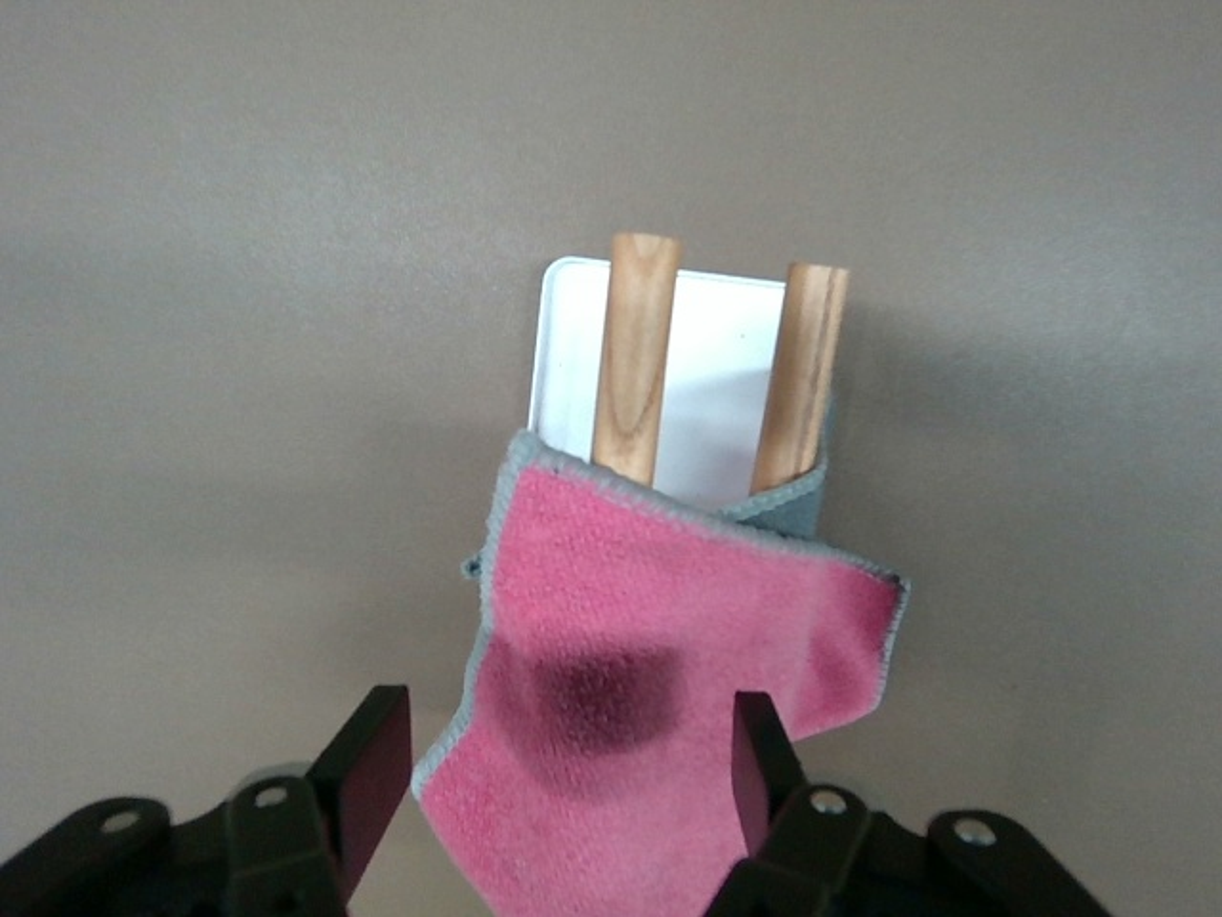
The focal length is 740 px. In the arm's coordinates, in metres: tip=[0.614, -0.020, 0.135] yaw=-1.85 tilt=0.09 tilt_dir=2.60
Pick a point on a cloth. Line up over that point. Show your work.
Cloth: at (575, 791)
Spot straight below the gripper: (573, 729)
Error right in the picture ≈ 0.000 m
Error up in the picture ≈ -0.019 m
Picture right, in the arm's axes = (cos(yaw), sin(yaw)) = (cos(-1.85), sin(-1.85)) = (-0.276, -0.961)
Picture up, in the arm's axes = (-sin(yaw), cos(yaw)) = (0.961, -0.276)
Move = error right * picture right + error up * picture up = 0.000 * (-0.276, -0.961) + (-0.019) * (0.961, -0.276) = (-0.018, 0.005) m
Goal = tip + move = (0.614, -0.020) + (-0.018, 0.005) = (0.596, -0.015) m
Length of the move = sqrt((-0.018)^2 + 0.005^2) = 0.019 m
Lined up already (within 0.02 m)? 0.019 < 0.02, so yes
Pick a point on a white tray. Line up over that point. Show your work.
White tray: at (728, 316)
Spot straight below the gripper: (573, 729)
Error right in the picture ≈ 0.051 m
Error up in the picture ≈ 0.096 m
Picture right, in the arm's axes = (cos(yaw), sin(yaw)) = (cos(-1.85), sin(-1.85)) = (-0.276, -0.961)
Picture up, in the arm's axes = (-sin(yaw), cos(yaw)) = (0.961, -0.276)
Move = error right * picture right + error up * picture up = 0.051 * (-0.276, -0.961) + 0.096 * (0.961, -0.276) = (0.078, -0.076) m
Goal = tip + move = (0.614, -0.020) + (0.078, -0.076) = (0.692, -0.096) m
Length of the move = sqrt(0.078^2 + (-0.076)^2) = 0.109 m
Lined up already (within 0.02 m)? 0.109 >= 0.02, so no
